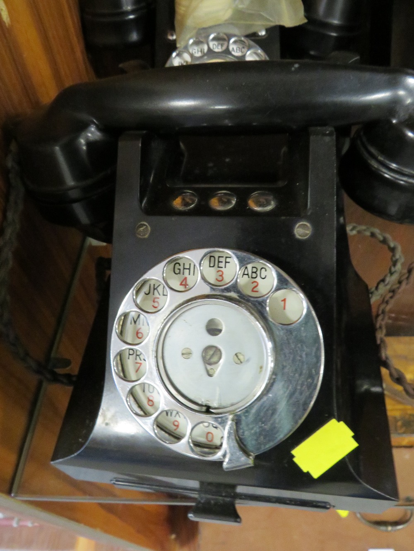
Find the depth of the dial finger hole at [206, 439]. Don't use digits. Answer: Ten inches
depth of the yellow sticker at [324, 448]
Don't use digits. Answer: Nine inches
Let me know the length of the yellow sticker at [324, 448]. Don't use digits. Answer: One inch
